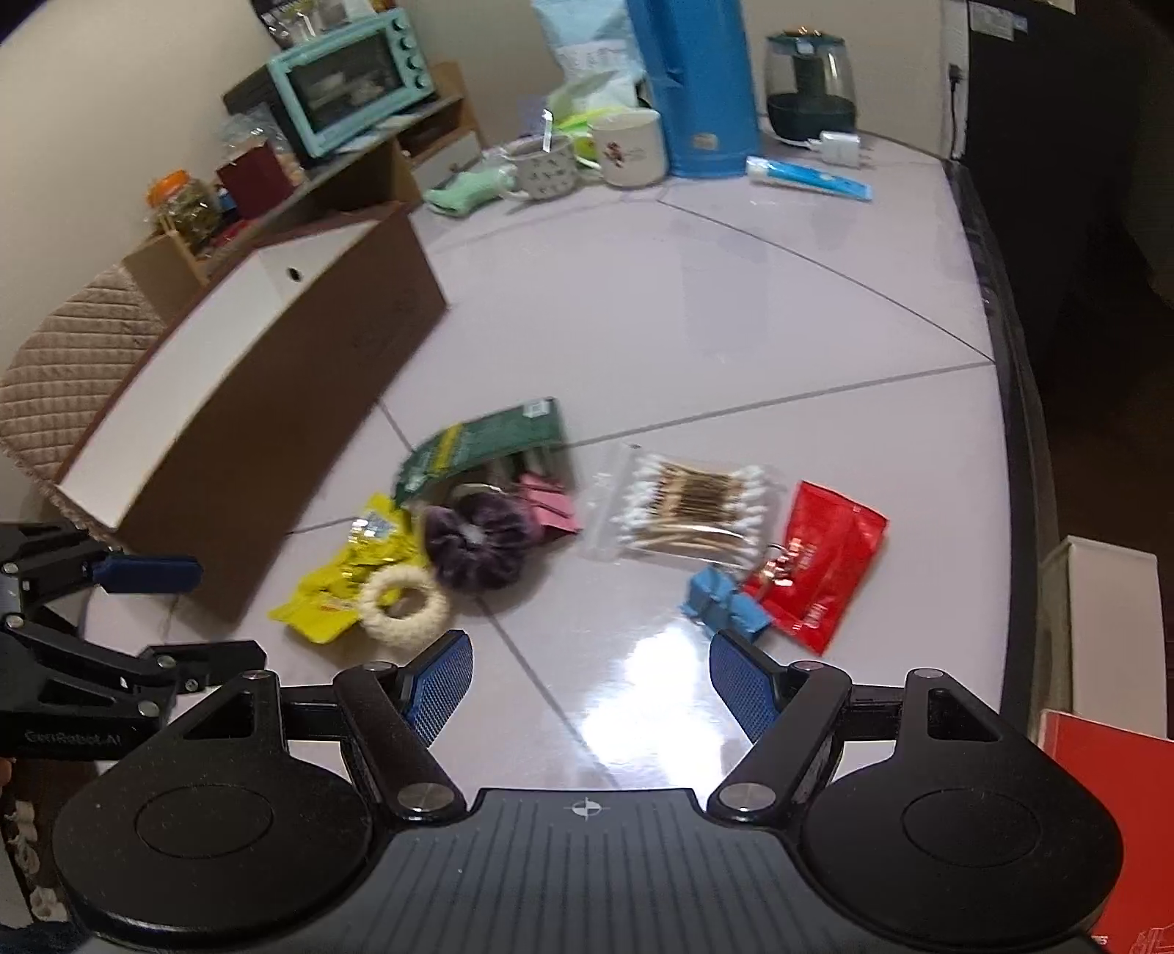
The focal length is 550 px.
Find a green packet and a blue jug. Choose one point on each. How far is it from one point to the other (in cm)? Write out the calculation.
Green packet: pixel (532, 425), depth ~ 32.3 cm
Blue jug: pixel (695, 54), depth ~ 41.6 cm
Difference in the image plane ~ 45.1 cm
Depth difference = 41.6 - 32.3 = 9.3 cm
Distance = sqrt(difference in the image plane**2 + depth difference**2) = sqrt(45.1**2 + 9.3**2) = 46.0 cm
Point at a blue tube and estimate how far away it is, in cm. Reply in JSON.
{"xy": [764, 170], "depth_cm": 49.1}
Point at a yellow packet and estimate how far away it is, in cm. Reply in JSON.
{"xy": [320, 607], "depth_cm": 28.8}
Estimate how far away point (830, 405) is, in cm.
31.9
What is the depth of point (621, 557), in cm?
29.2
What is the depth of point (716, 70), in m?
0.431
